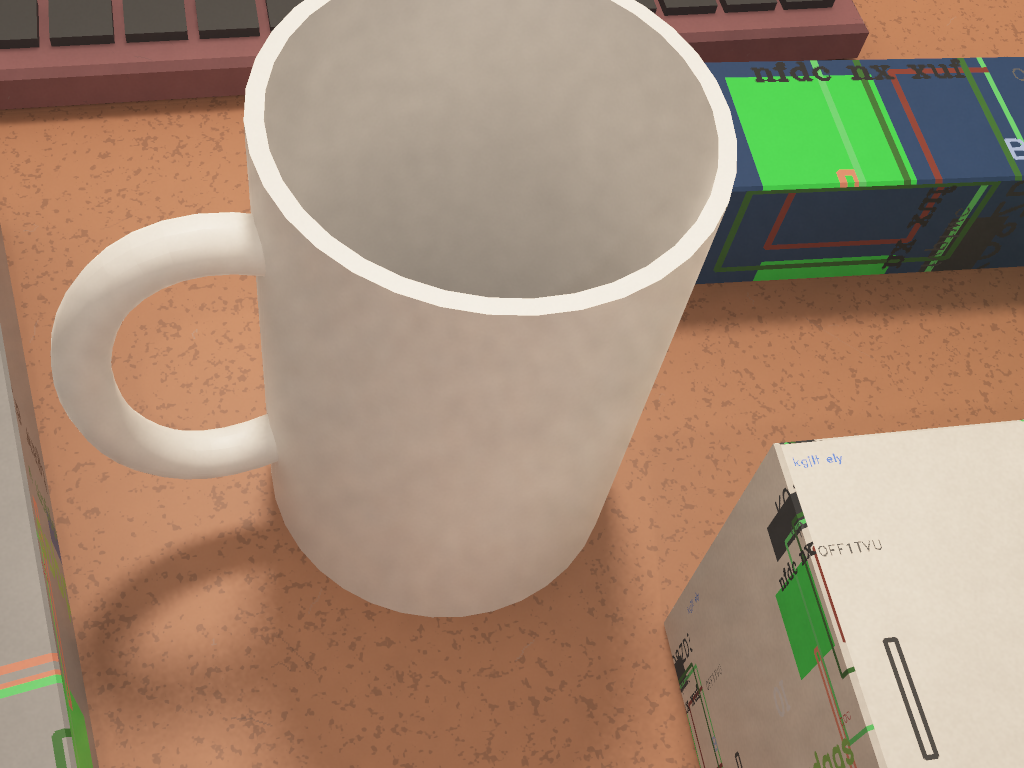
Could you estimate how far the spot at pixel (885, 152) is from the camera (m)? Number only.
0.306
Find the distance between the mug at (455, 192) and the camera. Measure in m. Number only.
0.261
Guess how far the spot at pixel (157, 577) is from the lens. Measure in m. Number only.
0.262
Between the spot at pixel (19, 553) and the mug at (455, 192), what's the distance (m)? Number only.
0.112
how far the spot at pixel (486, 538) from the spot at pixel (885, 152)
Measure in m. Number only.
0.150
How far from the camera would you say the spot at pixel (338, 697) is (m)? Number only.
0.253
